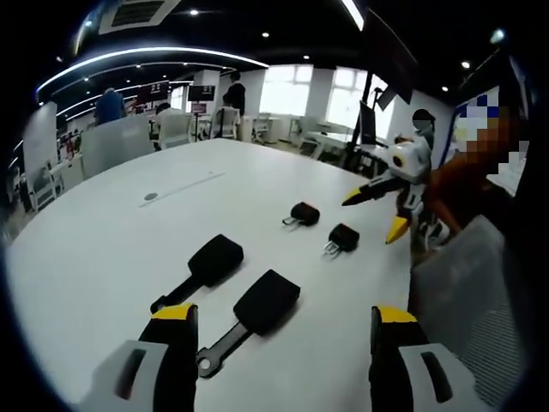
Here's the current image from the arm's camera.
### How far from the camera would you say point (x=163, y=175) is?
About 51.4 centimeters

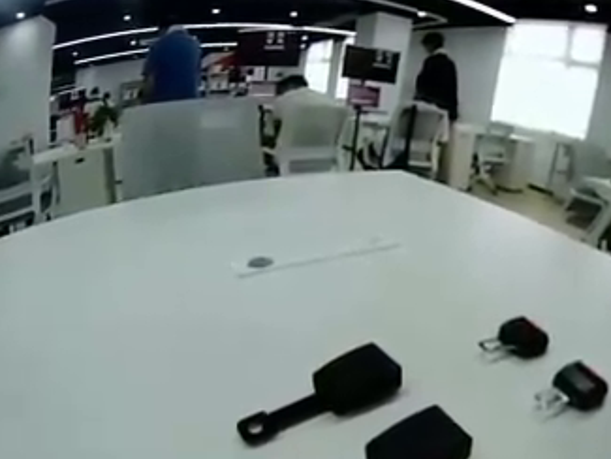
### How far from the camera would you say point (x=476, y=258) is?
About 64.7 centimeters

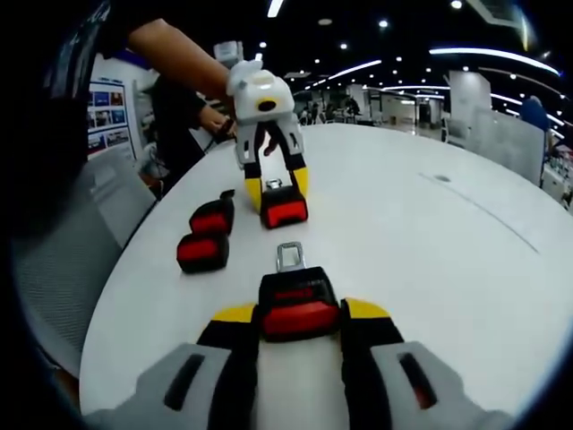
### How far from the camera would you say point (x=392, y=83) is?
About 437.2 centimeters

